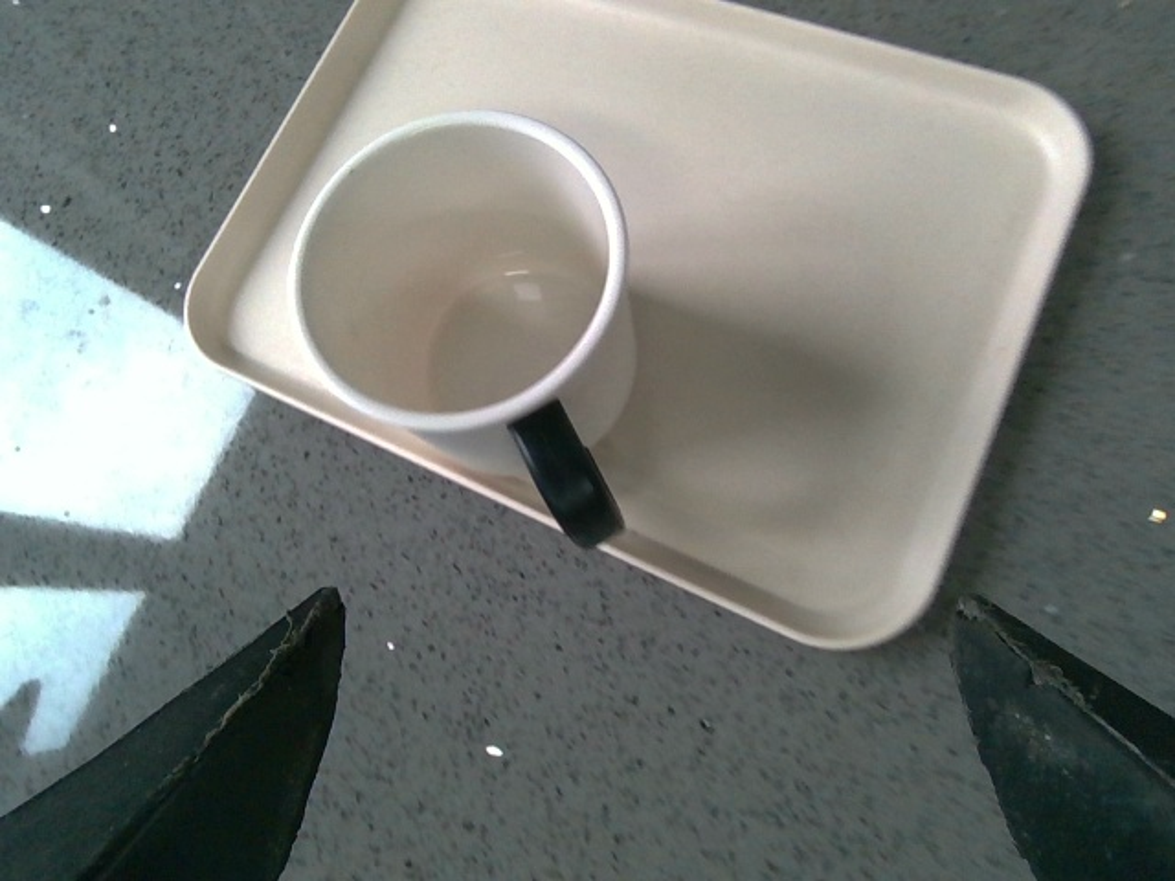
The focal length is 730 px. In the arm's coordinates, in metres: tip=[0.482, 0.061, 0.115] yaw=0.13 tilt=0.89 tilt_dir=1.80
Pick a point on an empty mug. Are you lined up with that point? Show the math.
Empty mug: pixel (463, 276)
Spot straight below the gripper: (661, 680)
Gap right in the image ≈ -0.072 m
Gap up in the image ≈ 0.145 m
Image right, in the arm's axes = (cos(yaw), sin(yaw)) = (cos(0.13), sin(0.13)) = (0.992, 0.130)
Image up, in the arm's axes = (-sin(yaw), cos(yaw)) = (-0.130, 0.992)
Move = gap right × image right + gap up × image up = -0.072 × (0.992, 0.130) + 0.145 × (-0.130, 0.992) = (-0.090, 0.134) m
Target = tip + move = (0.482, 0.061) + (-0.090, 0.134) = (0.392, 0.195) m
Distance to move = √((-0.090)² + 0.134²) = 0.161 m
Lined up (within 0.02 m)? 0.161 ≥ 0.02, so no
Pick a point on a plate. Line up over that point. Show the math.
Plate: pixel (863, 276)
Spot straight below the gripper: (661, 680)
Gap right in the image ≈ 0.078 m
Gap up in the image ≈ 0.144 m
Image right, in the arm's axes = (cos(yaw), sin(yaw)) = (cos(0.13), sin(0.13)) = (0.992, 0.130)
Image up, in the arm's axes = (-sin(yaw), cos(yaw)) = (-0.130, 0.992)
Move = gap right × image right + gap up × image up = 0.078 × (0.992, 0.130) + 0.144 × (-0.130, 0.992) = (0.059, 0.153) m
Target = tip + move = (0.482, 0.061) + (0.059, 0.153) = (0.541, 0.214) m
Distance to move = √(0.059² + 0.153²) = 0.164 m
Already lined up (within 0.02 m)? 0.164 ≥ 0.02, so no
